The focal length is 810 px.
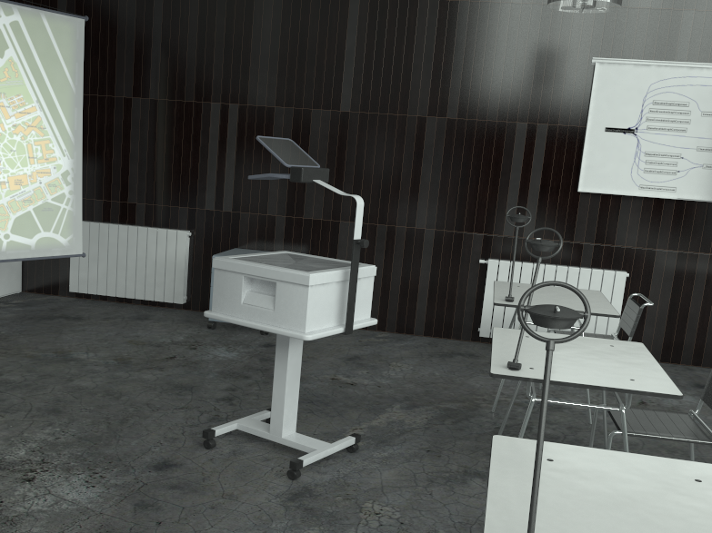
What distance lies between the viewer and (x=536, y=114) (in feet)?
20.2

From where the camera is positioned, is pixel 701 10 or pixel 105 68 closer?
pixel 701 10

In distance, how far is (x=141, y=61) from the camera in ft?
21.9

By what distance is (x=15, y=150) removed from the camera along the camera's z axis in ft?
18.7

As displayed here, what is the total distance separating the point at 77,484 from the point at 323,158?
3731 millimetres

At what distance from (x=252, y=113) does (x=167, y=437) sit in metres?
3.35

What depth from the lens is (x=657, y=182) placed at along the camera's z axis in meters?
6.03

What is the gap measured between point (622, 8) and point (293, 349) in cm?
392

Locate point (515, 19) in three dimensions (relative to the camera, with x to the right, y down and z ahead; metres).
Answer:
(1.21, -1.87, 6.12)

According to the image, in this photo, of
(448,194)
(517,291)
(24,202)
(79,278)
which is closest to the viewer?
(517,291)

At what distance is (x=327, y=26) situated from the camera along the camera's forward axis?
6.38 metres

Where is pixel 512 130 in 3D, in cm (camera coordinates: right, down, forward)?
(120, -105, 621)

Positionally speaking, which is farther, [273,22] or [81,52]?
[273,22]

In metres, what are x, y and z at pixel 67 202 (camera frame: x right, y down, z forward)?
(-2.18, -0.49, 6.09)

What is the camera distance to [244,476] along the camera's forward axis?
3.55 meters

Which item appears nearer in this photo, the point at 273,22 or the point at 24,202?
the point at 24,202

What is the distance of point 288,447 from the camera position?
393 cm

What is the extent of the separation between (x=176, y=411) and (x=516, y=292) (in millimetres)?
2171

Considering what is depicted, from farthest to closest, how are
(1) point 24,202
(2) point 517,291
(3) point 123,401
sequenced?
(1) point 24,202 → (2) point 517,291 → (3) point 123,401

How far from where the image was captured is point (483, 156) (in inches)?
247

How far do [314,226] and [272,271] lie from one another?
3.15 m

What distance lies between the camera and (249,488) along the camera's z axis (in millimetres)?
3424

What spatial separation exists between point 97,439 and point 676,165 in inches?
176
